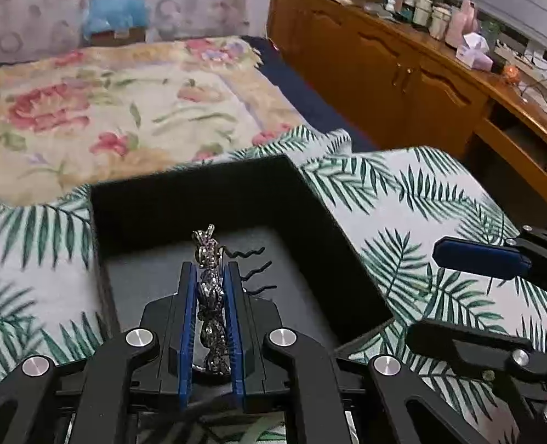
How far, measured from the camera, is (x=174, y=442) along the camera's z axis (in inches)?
5.59

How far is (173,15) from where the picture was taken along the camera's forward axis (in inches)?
63.98

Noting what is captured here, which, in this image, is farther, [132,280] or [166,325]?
[132,280]

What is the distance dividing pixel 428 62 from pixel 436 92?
122 millimetres

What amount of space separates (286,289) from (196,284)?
113mm

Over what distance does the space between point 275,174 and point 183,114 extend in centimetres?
71.2

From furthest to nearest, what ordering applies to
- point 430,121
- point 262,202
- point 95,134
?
point 430,121 → point 95,134 → point 262,202

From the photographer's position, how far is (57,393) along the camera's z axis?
0.194 ft

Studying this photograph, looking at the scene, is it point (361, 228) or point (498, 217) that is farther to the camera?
point (498, 217)

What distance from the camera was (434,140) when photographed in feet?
4.018

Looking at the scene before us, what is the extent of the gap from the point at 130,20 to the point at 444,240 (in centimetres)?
187.3

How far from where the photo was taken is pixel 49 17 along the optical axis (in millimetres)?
1260

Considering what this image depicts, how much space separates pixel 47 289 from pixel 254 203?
149 millimetres

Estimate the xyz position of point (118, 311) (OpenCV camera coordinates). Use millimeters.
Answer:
(-88, 55, 178)

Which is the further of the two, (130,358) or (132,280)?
(132,280)

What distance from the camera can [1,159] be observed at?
1.917ft

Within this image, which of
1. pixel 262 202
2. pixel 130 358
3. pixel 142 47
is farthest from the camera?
pixel 142 47

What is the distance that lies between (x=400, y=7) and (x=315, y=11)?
1.552 ft

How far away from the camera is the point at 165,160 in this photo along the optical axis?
2.298 feet

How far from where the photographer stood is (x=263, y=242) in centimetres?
23.7

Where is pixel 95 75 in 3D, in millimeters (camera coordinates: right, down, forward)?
(-572, -481, 918)

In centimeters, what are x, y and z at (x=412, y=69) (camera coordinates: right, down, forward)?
(60.1, -59.7, 120.7)

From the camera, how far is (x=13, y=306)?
15.8 cm
